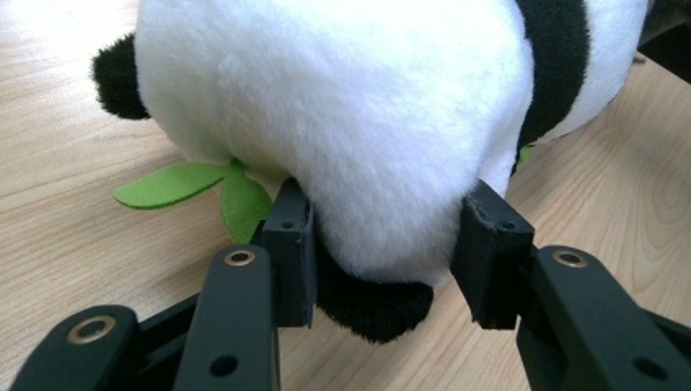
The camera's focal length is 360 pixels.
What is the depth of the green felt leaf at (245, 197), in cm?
10.7
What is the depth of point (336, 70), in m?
0.076
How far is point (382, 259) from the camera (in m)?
0.086
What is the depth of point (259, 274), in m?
0.065
